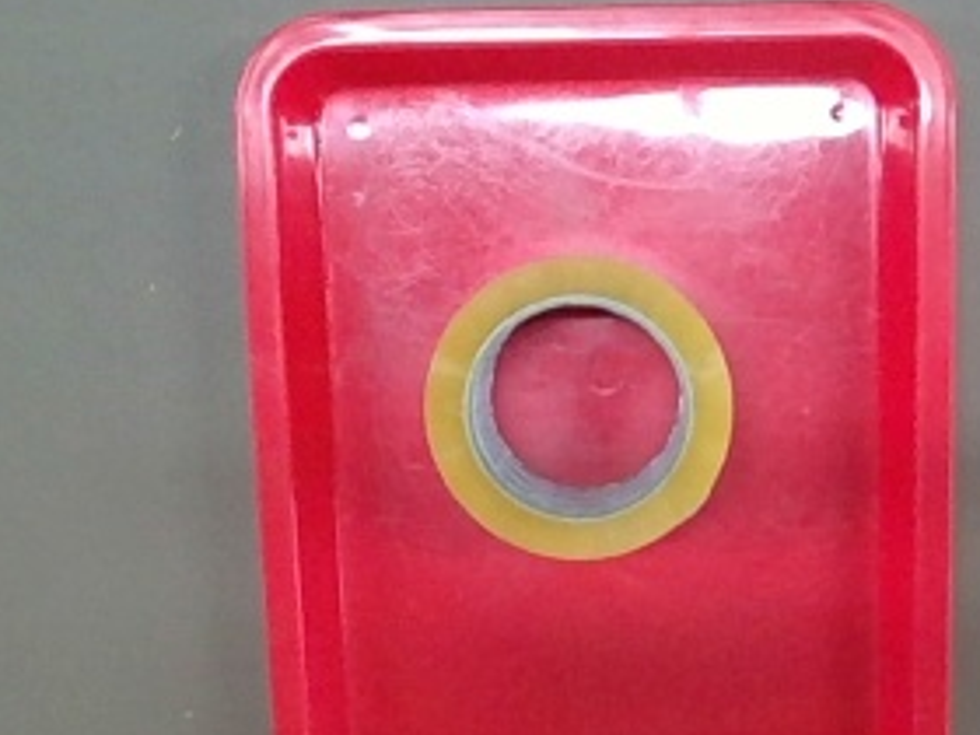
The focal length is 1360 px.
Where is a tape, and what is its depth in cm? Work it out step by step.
Position in the image: (551, 519)
Endpoints: (425, 407), (733, 407)
Apparent size = 733 − 425 = 308 px
Actual size ≈ 11.2 cm
Depth = focal length × actual size / apparent size = 1360 × 11.2 / 308 = 49.5 cm
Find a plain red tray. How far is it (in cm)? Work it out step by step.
Position in the image: (722, 694)
Endpoints: (259, 445), (949, 430)
Apparent size = √((949 − 259)² + (445 − 430)²) = 690 px
Actual size ≈ 26.2 cm
Depth = focal length × actual size / apparent size = 1360 × 26.2 / 690 = 51.6 cm
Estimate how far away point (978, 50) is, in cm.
52.0
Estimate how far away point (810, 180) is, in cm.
52.6
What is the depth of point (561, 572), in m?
0.550
